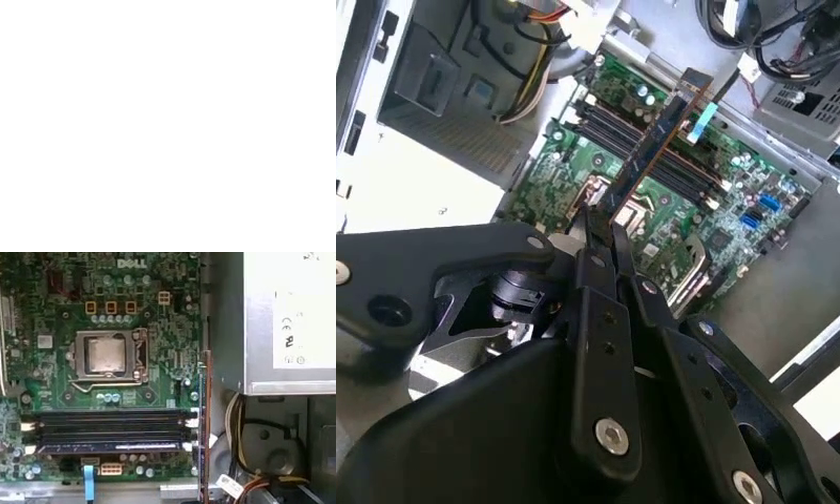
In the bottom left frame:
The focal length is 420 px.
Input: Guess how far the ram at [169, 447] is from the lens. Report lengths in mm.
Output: Approximately 379 mm.
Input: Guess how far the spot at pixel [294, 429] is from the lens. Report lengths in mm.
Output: Approximately 413 mm.
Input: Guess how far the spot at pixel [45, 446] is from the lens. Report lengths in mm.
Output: Approximately 381 mm.
